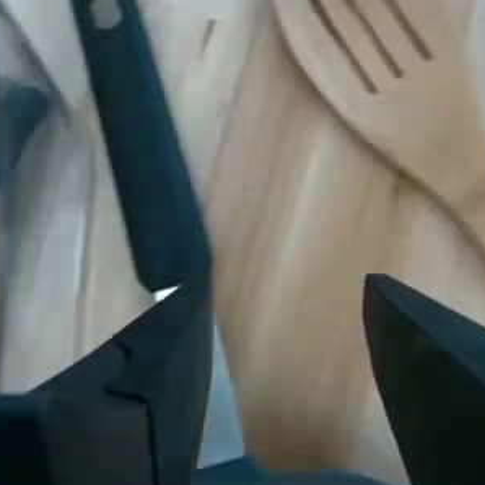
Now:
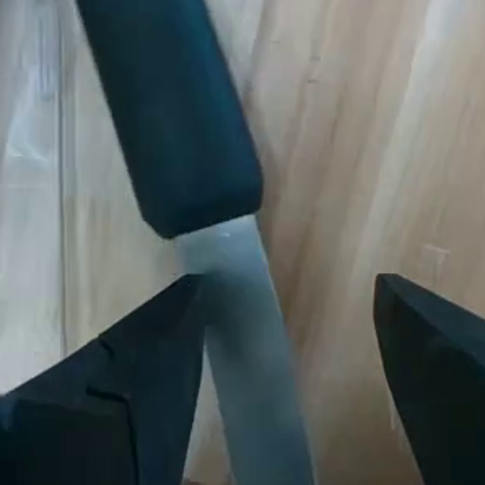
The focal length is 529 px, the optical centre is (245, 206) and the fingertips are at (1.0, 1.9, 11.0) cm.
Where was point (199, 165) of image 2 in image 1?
[173, 243]
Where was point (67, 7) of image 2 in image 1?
[96, 149]
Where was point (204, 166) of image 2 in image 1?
[176, 244]
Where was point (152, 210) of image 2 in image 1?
[144, 270]
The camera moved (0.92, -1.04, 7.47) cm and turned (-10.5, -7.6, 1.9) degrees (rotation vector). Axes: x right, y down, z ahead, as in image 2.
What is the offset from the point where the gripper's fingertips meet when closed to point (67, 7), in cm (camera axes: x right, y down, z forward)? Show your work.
Same point in image 1: (96, 149)
Lens distortion: small
Corrected for the turn = (96, 149) rotated by (10.5, 7.6, -1.9) degrees = (162, 55)
Disparity in x = 162 - 67 = 95 px
Pixels from centre = 162 - 245 = -83 px
Depth = (focal length · move right - pixels from centre · move ahead) / disparity = (529 · 0.92 - (-83) · 7.47) / 95 = (486.68 - (-620.01)) / 95 = 1106.69 / 95 = 11.6 cm
Right of the camera = (x - centre x) · depth / focal length = (67 - 245) · 11.6 / 529 = -3.9 cm
Down from the camera = (y - centre y) · depth / focal length = (7 - 206) · 11.6 / 529 = -4.4 cm
Offset = (right, down, depth) - fingertips = (-3.9, -4.4, 11.6) - (1.0, 1.9, 11.0) = (-4.9, -6.3, 0.6) cm
Between the fingers? no
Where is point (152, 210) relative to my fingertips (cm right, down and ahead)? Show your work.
Same point in image 1: (144, 270)
Lens distortion: small
Corrected for the turn = (144, 270) rotated by (10.5, 7.6, -1.9) degrees = (216, 174)
Disparity in x = 216 - 152 = 64 px
Pixels from centre = 216 - 245 = -29 px
Depth = (focal length · move right - pixels from centre · move ahead) / disparity = (529 · 0.92 - (-29) · 7.47) / 64 = (486.68 - (-216.63)) / 64 = 703.31 / 64 = 11.0 cm
Right of the camera = (x - centre x) · depth / focal length = (152 - 245) · 11.0 / 529 = -1.9 cm
Down from the camera = (y - centre y) · depth / focal length = (210 - 206) · 11.0 / 529 = 0.1 cm
Offset = (right, down, depth) - fingertips = (-1.9, 0.1, 11.0) - (1.0, 1.9, 11.0) = (-2.9, -1.8, 0.0) cm
Between the fingers? maybe
